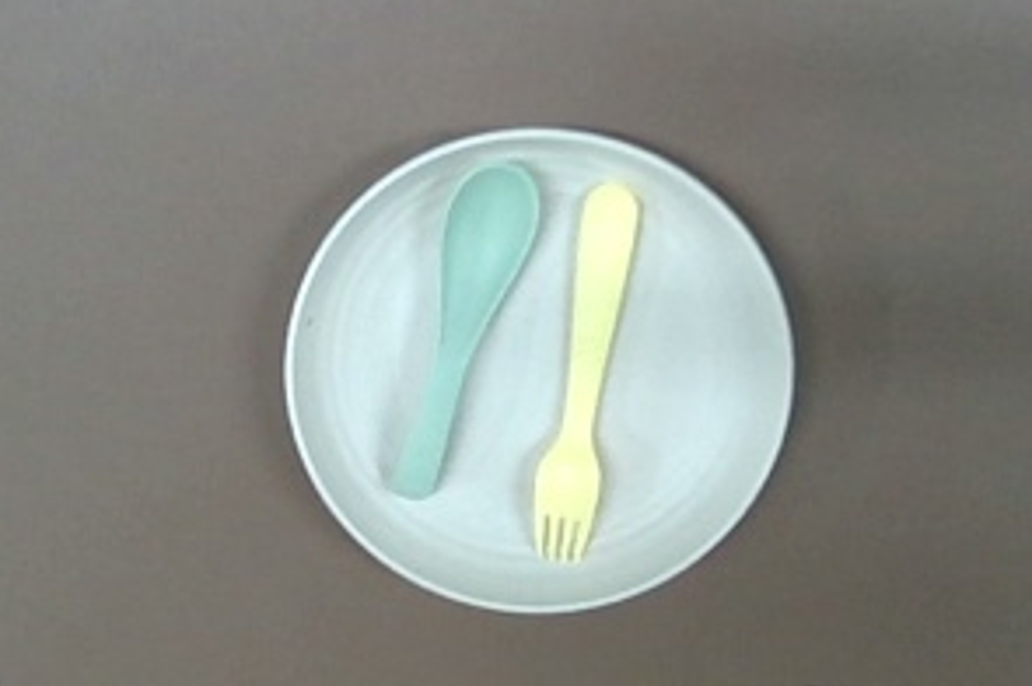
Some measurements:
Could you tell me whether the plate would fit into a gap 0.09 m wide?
no
